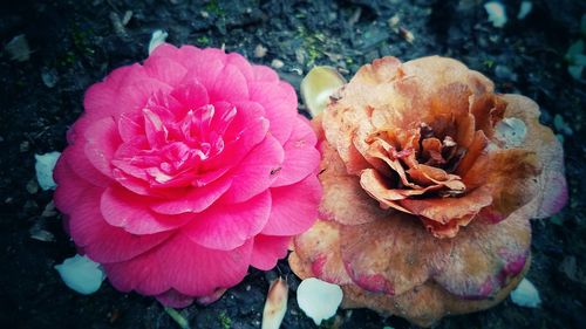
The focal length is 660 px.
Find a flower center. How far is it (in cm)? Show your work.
Pixel: (175, 143)
Opposite edges: (118, 169), (236, 111)
Apparent span = sqrt((236 - 118)^2 + (169 - 111)^2) = 131 px
Real span: about 4.5 cm
Depth = focal length * real span / apparent span = 660 * 4.5 / 131 = 22.7 cm
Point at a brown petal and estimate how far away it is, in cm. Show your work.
Pixel: (545, 155)
Opposite edges: (523, 96), (557, 211)
Apparent span = sqrt((557 - 523)^2 + (211 - 96)^2) = 120 px
Real span: about 4.4 cm
Depth = focal length * real span / apparent span = 660 * 4.4 / 120 = 24.2 cm
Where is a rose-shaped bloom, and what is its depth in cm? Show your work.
Pixel: (428, 189)
Opposite edges: (367, 306), (486, 79)
Apparent span = sqrt((486 - 367)^2 + (306 - 79)^2) = 256 px
Real span: about 9.2 cm
Depth = focal length * real span / apparent span = 660 * 9.2 / 256 = 23.7 cm
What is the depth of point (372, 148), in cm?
23.2
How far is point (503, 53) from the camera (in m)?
0.332
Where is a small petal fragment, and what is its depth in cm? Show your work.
Pixel: (81, 274)
Opposite edges: (56, 265), (101, 282)
Apparent span = sqrt((101 - 56)^2 + (282 - 265)^2) = 48 px
Real span: about 1.8 cm
Depth = focal length * real span / apparent span = 660 * 1.8 / 48 = 24.8 cm
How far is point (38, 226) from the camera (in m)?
0.260
